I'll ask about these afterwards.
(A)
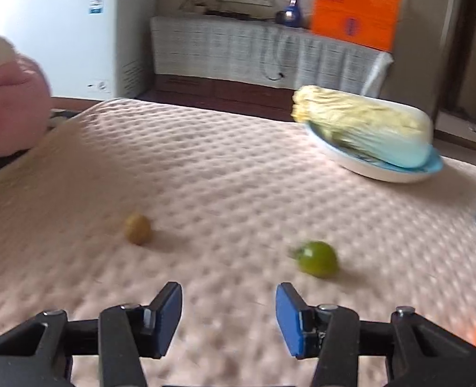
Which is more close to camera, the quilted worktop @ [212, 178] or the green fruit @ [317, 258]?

green fruit

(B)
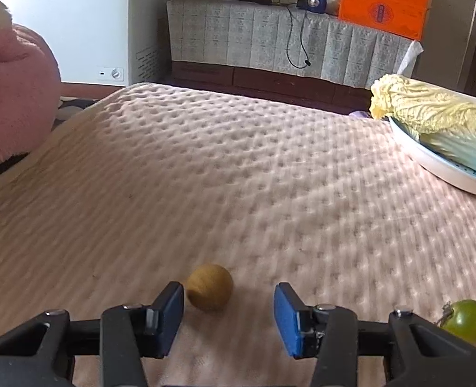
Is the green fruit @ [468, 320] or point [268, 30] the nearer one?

green fruit @ [468, 320]

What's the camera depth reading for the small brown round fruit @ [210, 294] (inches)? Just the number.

6.5

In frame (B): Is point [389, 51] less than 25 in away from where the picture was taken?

no

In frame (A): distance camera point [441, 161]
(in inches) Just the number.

16.6

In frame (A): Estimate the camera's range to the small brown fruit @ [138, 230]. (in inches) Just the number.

10.5

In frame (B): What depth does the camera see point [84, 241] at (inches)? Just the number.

7.8

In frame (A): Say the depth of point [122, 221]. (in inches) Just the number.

11.5

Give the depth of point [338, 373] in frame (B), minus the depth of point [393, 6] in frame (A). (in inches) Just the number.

-50.9

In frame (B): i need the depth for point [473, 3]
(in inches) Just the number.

57.5

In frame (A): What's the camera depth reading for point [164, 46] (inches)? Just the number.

67.0

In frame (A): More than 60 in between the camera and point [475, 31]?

yes

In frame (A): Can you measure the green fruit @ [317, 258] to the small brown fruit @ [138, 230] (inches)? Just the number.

5.5

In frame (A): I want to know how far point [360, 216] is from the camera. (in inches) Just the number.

13.6

